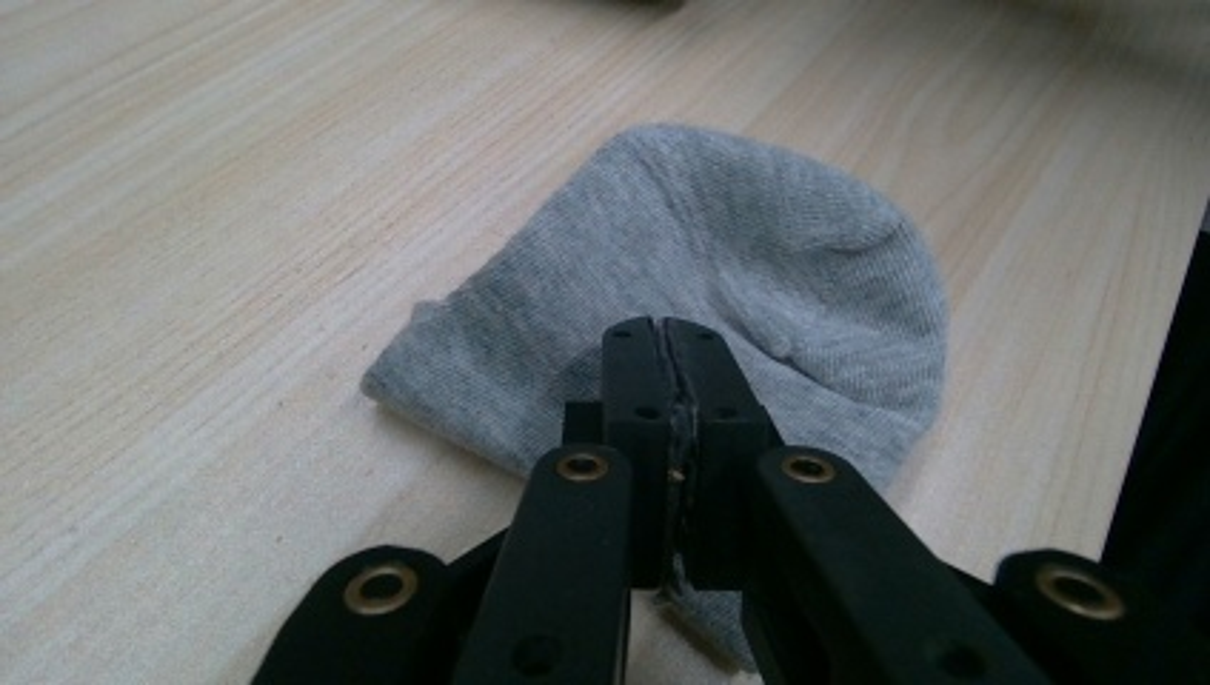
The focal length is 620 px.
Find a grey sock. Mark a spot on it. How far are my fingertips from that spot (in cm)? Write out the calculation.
Where the fingertips would meet: pixel (658, 384), depth ≈ 11.4 cm
Grey sock: pixel (709, 229), depth ≈ 11.6 cm
Forward = object depth - fingertip depth = 11.6 - 11.4 = 0.2 cm
Right of the fingertips ≈ 1.0 cm
Down from the fingertips ≈ -2.9 cm
Straight-line distance = √(forward² + right² + down²) = √(0.2² + 1.0² + (-2.9)²) = 3.1 cm
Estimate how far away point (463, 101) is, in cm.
15.0
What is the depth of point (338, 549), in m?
0.100
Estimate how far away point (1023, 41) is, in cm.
19.3
